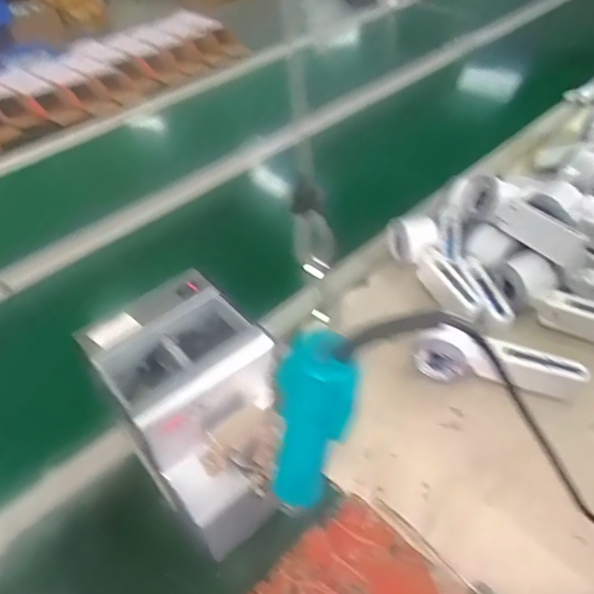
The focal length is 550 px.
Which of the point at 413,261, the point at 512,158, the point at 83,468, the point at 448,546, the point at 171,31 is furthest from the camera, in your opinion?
the point at 171,31

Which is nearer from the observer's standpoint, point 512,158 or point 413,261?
point 413,261

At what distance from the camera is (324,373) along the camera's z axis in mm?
278

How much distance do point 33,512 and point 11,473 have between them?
1.06 metres

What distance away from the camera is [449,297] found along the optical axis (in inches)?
24.39

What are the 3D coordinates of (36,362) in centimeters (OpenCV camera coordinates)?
(-65.6, 16.2, 142.7)

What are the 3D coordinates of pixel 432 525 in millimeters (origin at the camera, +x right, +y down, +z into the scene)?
(115, 192, 473)

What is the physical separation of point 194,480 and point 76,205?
1.15 meters

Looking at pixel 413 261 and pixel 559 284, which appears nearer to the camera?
pixel 559 284

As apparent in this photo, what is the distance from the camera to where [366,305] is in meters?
0.65

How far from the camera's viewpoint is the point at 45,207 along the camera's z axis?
55.72 inches

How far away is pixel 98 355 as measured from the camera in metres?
0.46

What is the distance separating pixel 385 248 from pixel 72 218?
101.7 cm

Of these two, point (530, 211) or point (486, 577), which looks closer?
point (486, 577)

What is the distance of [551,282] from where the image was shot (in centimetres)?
59.5

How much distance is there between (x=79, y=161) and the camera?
1312 mm

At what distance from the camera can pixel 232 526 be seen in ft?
1.43

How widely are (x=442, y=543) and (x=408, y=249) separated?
1.120 feet

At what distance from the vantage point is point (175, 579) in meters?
0.47

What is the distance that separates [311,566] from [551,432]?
256 millimetres

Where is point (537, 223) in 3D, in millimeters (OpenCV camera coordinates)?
(270, -83, 602)

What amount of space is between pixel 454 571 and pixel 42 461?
1.32 meters

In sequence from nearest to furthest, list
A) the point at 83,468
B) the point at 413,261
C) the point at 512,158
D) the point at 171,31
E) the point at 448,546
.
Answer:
the point at 448,546
the point at 83,468
the point at 413,261
the point at 512,158
the point at 171,31
